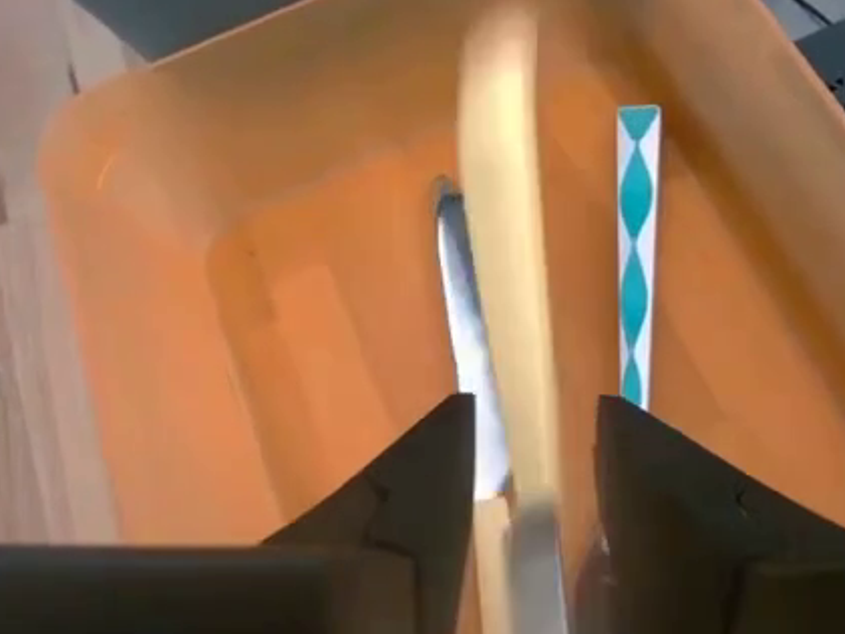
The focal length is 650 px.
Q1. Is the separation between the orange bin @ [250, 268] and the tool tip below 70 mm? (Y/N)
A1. N

